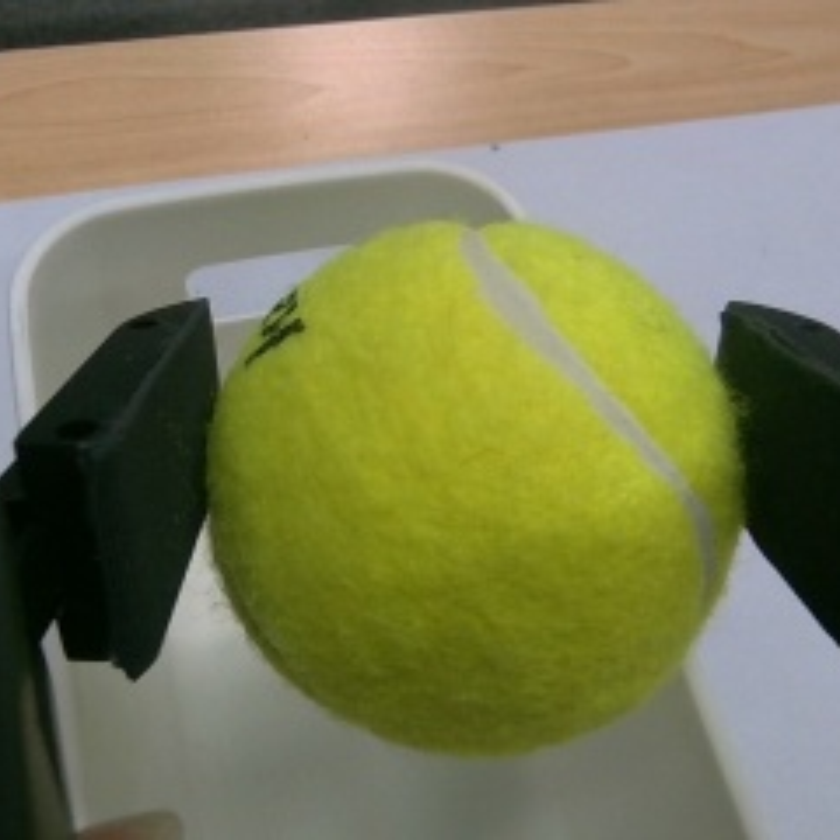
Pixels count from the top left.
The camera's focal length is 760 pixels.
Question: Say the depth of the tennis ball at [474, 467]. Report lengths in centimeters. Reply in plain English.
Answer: From the lens, the tennis ball at [474, 467] is about 6.6 centimeters away.

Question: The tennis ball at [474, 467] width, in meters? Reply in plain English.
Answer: The estimated width of the tennis ball at [474, 467] is 0.057 meters.

